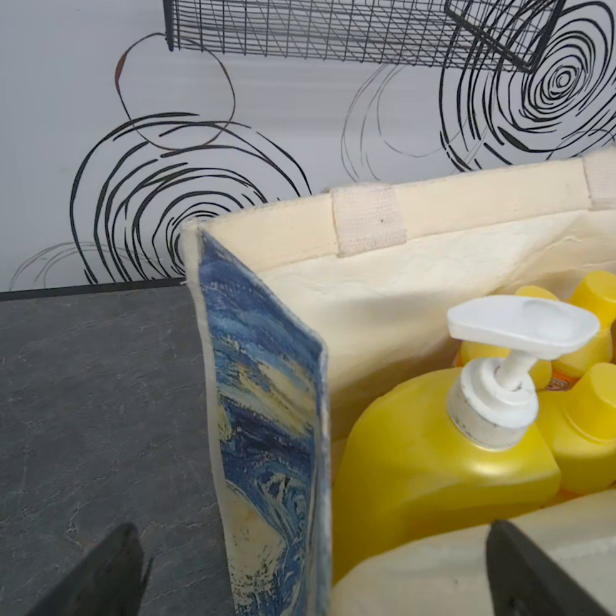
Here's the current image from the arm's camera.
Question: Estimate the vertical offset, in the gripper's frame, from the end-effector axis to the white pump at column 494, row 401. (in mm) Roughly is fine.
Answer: down 29

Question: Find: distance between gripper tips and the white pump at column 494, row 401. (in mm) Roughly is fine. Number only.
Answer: 113

